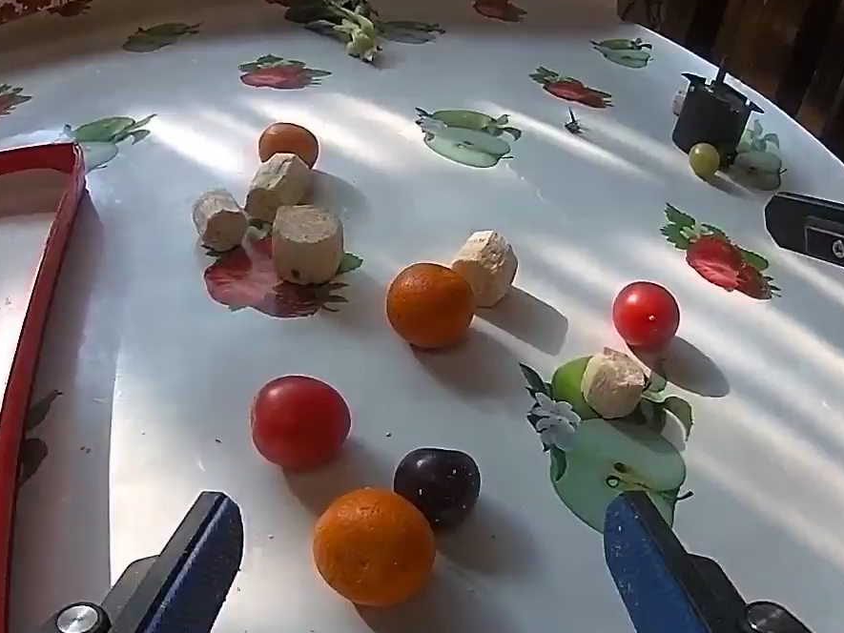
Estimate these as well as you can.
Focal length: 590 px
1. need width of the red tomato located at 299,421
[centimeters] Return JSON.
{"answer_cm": 3.3}
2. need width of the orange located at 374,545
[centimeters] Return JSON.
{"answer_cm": 3.5}
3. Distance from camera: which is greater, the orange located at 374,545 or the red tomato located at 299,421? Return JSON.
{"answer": "red tomato"}
